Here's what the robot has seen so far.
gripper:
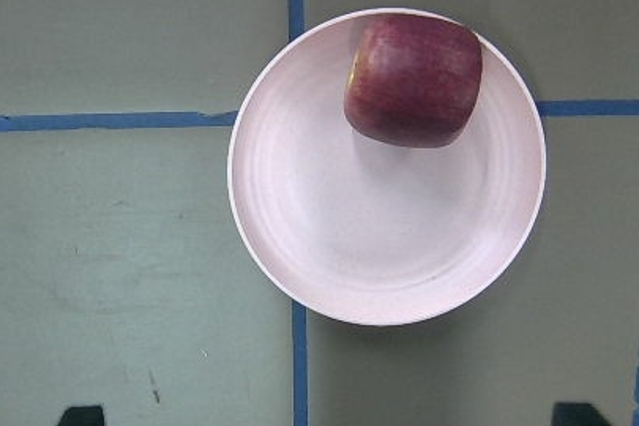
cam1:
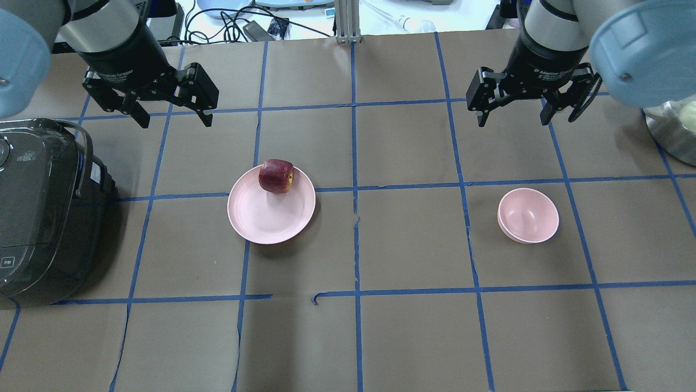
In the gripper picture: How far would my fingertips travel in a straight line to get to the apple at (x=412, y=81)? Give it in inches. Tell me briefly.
roughly 10.8 in

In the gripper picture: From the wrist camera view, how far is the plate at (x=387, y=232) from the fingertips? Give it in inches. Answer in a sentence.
It's 13.4 in.

